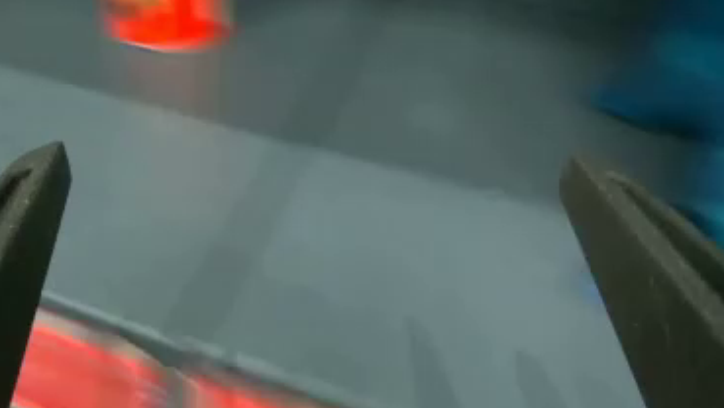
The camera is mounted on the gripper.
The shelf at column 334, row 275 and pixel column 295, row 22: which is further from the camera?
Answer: Pixel column 295, row 22.
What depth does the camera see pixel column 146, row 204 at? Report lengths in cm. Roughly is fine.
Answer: 28 cm.
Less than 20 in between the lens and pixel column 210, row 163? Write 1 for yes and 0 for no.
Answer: 1
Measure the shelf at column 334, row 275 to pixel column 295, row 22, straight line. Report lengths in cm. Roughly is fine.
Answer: 21 cm.
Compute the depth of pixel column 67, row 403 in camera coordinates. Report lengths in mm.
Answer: 250 mm.
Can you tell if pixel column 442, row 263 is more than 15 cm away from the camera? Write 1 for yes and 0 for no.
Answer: 1
